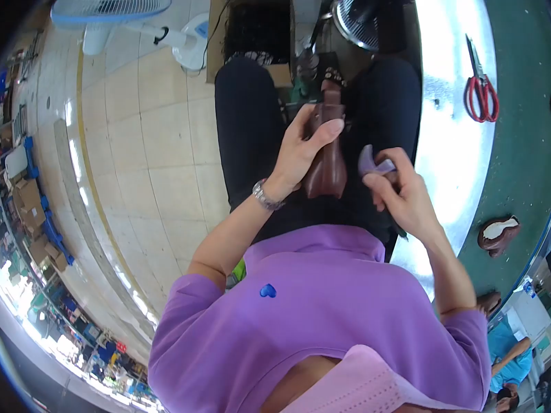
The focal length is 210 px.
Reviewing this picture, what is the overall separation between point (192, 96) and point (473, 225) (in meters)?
1.36

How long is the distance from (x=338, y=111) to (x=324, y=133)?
40 millimetres

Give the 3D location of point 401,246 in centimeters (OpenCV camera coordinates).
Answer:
(29.7, 9.6, 43.1)

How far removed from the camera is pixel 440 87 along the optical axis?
10.15 inches

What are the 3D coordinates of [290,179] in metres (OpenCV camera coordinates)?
(0.020, -0.037, 0.283)

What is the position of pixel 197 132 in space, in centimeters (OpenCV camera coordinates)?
(-45.7, -42.7, 111.1)

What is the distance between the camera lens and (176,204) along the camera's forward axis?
54.70 inches

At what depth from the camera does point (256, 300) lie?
194 millimetres

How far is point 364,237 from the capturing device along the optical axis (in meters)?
0.36

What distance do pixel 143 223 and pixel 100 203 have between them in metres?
0.58

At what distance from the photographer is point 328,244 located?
0.33 metres

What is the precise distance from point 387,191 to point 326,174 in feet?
0.27

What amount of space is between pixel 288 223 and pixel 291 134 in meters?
0.21

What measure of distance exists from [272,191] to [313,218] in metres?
0.17

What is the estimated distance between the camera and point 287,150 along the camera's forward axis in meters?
0.28

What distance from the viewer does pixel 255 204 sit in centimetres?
32.6

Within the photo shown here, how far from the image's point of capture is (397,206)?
23.0cm

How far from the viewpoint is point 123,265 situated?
6.032ft
